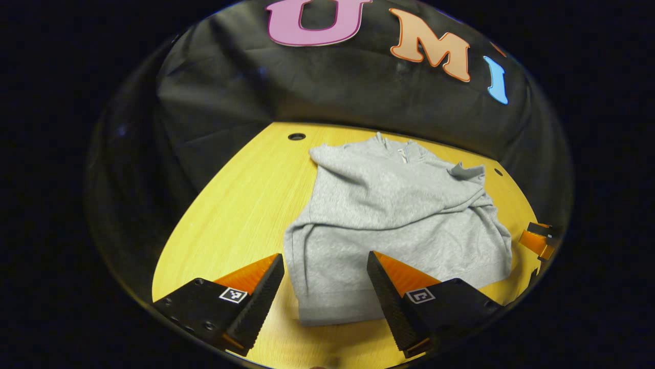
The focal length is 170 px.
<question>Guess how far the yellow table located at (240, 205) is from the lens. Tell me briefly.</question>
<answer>The camera is separated from the yellow table located at (240, 205) by 0.258 m.</answer>
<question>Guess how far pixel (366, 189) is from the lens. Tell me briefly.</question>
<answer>The camera is separated from pixel (366, 189) by 0.246 m.</answer>
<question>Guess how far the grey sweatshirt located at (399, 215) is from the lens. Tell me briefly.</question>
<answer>The camera is separated from the grey sweatshirt located at (399, 215) by 0.220 m.</answer>
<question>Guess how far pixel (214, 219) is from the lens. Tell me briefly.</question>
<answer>The camera is separated from pixel (214, 219) by 0.229 m.</answer>
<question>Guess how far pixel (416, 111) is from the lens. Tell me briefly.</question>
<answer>The camera is separated from pixel (416, 111) by 0.443 m.</answer>
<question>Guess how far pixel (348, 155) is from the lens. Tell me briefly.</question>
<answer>The camera is separated from pixel (348, 155) by 0.313 m.</answer>
